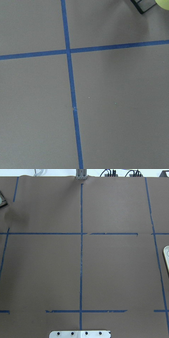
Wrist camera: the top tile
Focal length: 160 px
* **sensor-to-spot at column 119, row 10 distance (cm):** 39
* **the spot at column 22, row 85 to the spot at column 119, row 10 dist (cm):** 29
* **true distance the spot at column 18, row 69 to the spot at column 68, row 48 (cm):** 13
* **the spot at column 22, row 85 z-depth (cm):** 39
